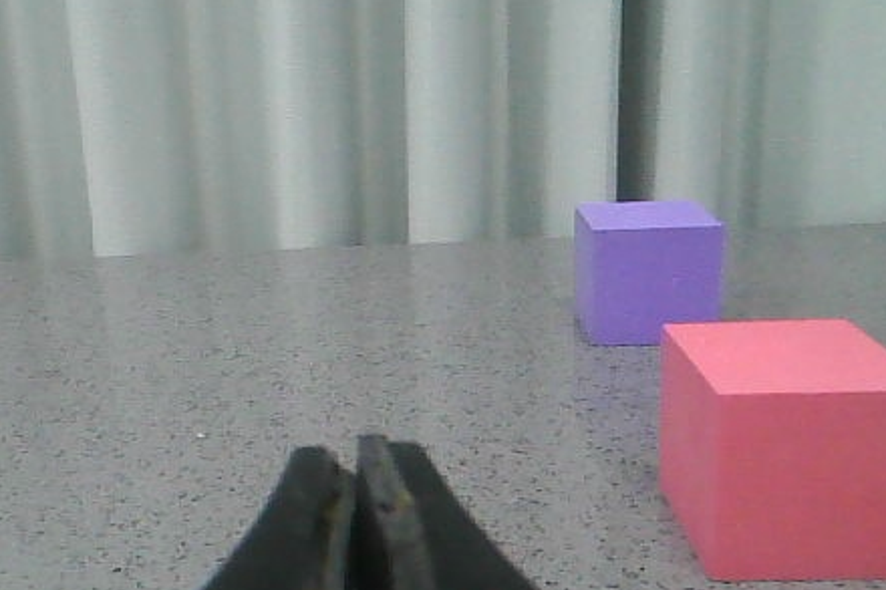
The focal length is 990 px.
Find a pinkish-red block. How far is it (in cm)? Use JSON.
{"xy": [796, 421], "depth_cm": 28.1}
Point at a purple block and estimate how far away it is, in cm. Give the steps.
Position in the image: (647, 258)
Endpoints: (649, 202), (649, 343)
Size in the image = 343 − 202 = 141 px
True size ≈ 7.3 cm
Depth = focal length × true size / size in the image = 990 × 7.3 / 141 = 51.3 cm
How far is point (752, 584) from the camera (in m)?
0.29
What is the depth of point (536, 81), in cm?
69.9
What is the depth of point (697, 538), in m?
0.31
